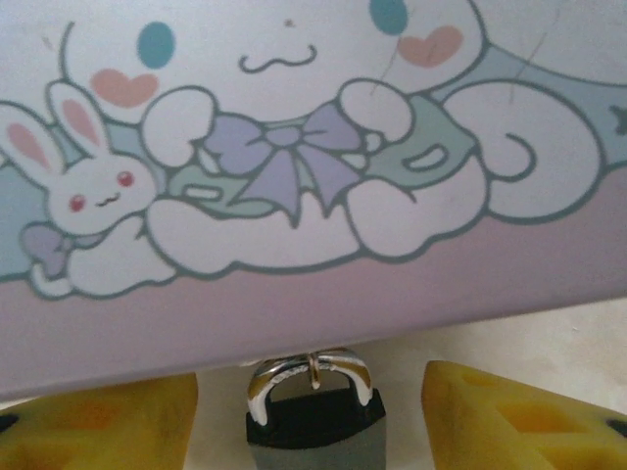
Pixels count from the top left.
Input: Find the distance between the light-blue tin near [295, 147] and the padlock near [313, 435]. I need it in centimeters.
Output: about 6.4 cm
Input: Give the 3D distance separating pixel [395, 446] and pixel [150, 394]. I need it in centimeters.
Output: about 7.2 cm
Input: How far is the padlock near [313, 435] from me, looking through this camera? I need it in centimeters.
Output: about 8.3 cm
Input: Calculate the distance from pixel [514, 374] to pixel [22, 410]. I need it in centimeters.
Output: about 12.1 cm
